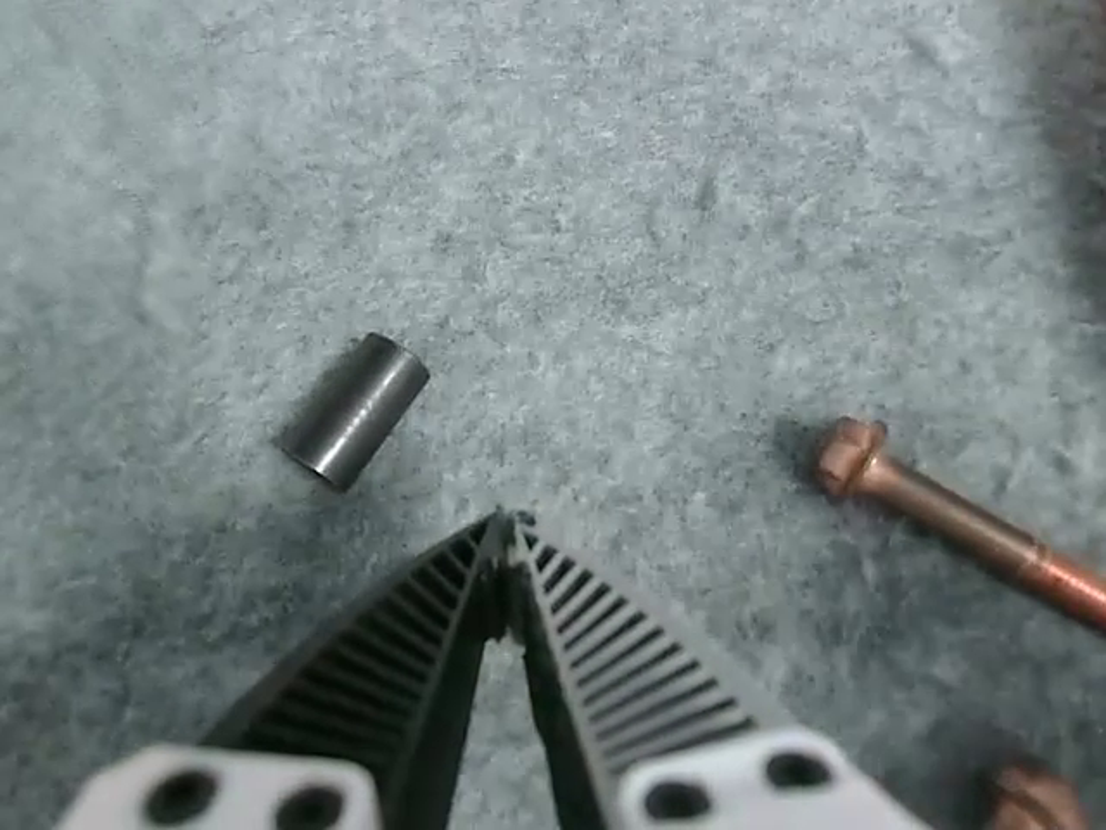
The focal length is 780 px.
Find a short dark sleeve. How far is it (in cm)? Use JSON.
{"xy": [355, 410], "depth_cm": 17.3}
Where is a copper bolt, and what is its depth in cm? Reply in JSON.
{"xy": [959, 528], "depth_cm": 16.0}
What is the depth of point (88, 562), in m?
0.177
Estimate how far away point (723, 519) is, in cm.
17.0
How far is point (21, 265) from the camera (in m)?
0.210
